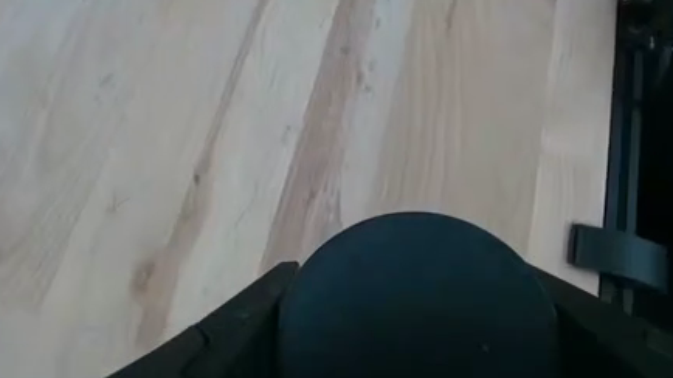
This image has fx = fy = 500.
- Depth of the black round disc at (414, 338) from the viewer? I need it in centimeters. Round it.
= 7
- Distance of point (84, 16) from the lens? I need it in centimeters. Round it.
= 29
- What is the Euclidean distance between the black round disc at (414, 338) and point (189, 166)? I need it in centimeters. Round it.
= 22
- How far is point (582, 197) from me, looking through this camera? I need it in centimeters. Round it.
= 29
- Let me know the depth of point (189, 166). I need it in centimeters. Round it.
= 27
- Next, the distance between point (315, 209) and point (121, 195). I need it in centimeters. Round it.
= 10
